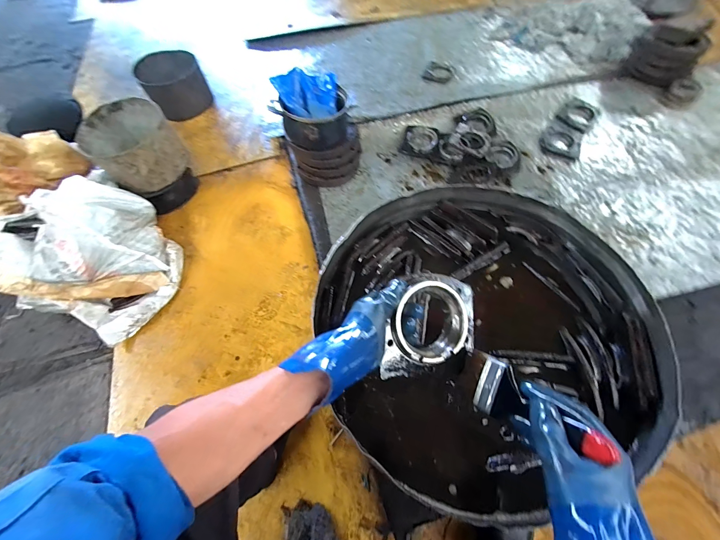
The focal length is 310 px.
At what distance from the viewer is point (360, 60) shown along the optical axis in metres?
1.653

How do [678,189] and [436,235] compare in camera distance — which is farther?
[678,189]

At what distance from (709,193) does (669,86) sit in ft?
1.792

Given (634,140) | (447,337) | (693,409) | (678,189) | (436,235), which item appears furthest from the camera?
(634,140)

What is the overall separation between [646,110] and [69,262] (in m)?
2.232

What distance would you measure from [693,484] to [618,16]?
1.906 metres

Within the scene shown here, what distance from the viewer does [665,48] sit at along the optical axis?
4.257ft

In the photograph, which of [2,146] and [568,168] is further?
[568,168]

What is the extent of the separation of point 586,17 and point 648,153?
865mm

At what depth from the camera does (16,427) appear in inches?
33.28

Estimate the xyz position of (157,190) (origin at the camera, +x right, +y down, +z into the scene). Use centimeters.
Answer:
(-74.4, -29.3, 113.8)

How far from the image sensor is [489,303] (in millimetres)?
606

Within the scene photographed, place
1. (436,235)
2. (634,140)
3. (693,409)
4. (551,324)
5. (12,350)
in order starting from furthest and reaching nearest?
(634,140), (12,350), (693,409), (436,235), (551,324)

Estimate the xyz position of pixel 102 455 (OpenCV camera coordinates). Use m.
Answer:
(-0.223, 0.161, 0.268)

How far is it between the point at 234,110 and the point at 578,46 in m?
1.710

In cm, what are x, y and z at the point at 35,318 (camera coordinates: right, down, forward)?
(-105.2, 15.6, 100.3)

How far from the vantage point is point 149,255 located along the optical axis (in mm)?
1037

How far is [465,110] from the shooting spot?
4.284 ft

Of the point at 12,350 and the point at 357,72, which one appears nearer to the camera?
the point at 12,350

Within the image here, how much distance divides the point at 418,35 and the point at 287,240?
1.408 meters

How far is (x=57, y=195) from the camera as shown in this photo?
3.026 ft

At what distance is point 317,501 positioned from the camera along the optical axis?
75.3 cm

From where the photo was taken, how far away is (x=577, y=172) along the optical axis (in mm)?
1194
